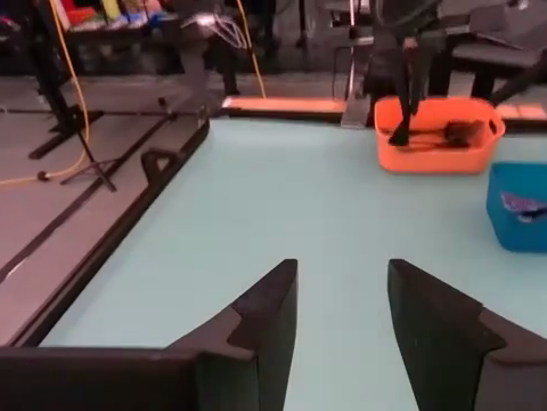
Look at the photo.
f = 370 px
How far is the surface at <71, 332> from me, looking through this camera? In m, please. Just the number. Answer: 0.44
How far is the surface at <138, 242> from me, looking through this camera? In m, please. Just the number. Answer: 0.55
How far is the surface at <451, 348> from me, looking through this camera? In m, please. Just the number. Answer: 0.07
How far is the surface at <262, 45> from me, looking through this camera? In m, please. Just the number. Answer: 3.48
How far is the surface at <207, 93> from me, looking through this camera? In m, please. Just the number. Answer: 3.04
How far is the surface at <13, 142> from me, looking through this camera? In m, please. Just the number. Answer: 2.96
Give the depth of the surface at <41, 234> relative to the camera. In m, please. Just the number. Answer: 2.00
